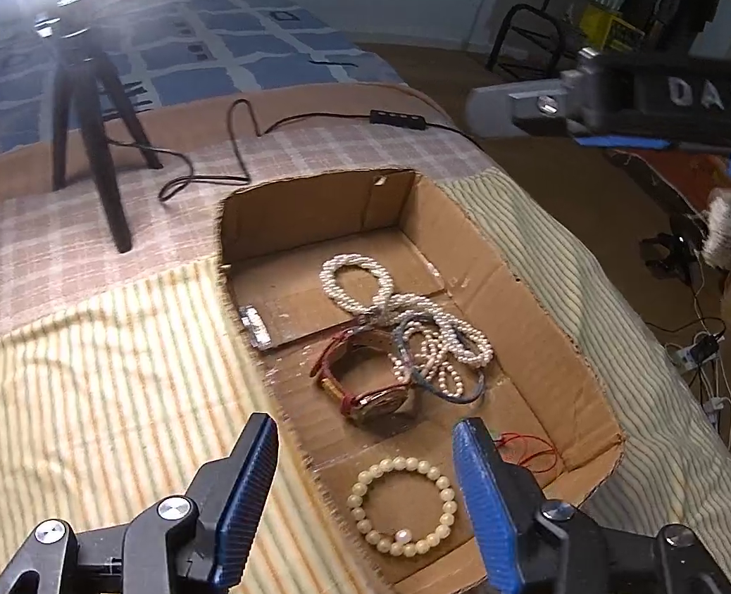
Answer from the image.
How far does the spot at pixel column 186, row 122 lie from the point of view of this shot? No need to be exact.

Maybe 17 in.

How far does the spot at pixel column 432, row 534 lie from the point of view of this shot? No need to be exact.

Maybe 8 in.

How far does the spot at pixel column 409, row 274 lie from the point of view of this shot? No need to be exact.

Maybe 13 in.

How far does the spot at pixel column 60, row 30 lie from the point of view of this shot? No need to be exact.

Maybe 8 in.

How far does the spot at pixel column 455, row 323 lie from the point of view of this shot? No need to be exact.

Maybe 12 in.

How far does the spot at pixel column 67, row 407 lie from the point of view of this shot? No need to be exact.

Maybe 9 in.

